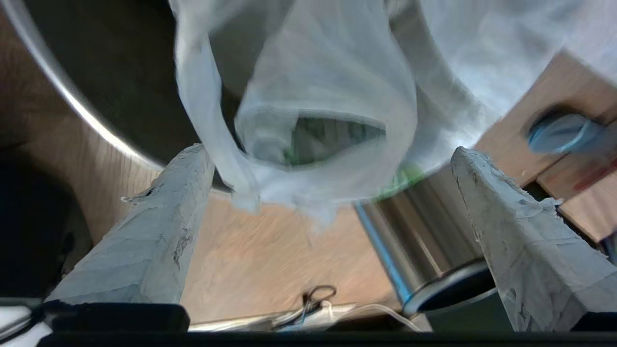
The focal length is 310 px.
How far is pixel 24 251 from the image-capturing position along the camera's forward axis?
0.35 m

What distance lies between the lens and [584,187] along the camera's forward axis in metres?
0.82

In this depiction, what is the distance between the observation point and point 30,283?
1.084ft

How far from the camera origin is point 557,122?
0.70 metres

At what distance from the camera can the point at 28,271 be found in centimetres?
33.8

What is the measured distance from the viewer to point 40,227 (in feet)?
1.30
